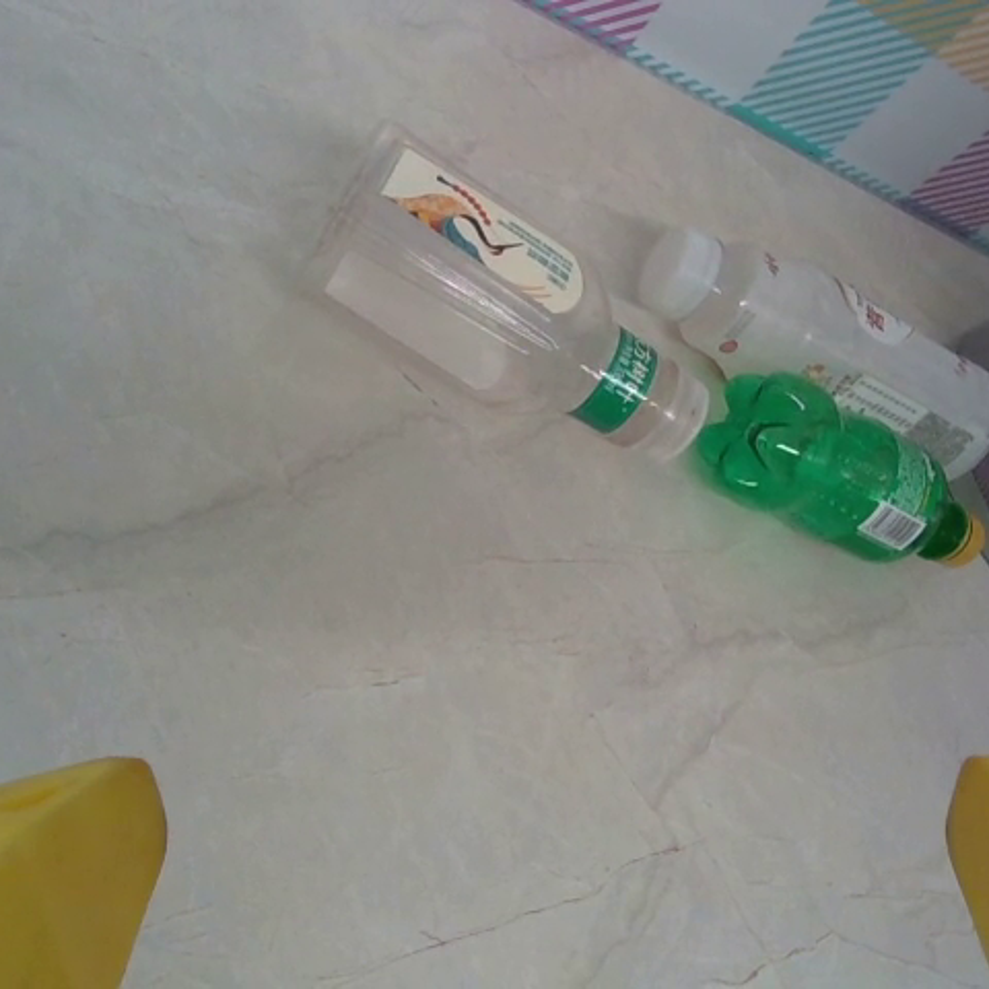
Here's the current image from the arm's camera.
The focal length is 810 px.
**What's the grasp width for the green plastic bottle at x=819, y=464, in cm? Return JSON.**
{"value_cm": 5.5}

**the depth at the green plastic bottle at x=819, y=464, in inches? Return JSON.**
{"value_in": 13.5}

